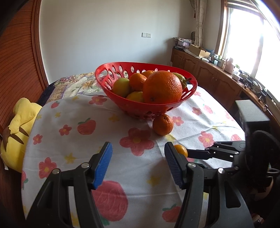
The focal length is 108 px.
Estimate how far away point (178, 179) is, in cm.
6.7
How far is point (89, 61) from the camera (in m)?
1.603
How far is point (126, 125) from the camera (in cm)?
24.9
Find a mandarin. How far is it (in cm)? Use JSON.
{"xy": [162, 124], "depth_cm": 21.1}
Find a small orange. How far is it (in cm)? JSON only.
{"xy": [182, 150], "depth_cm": 17.7}
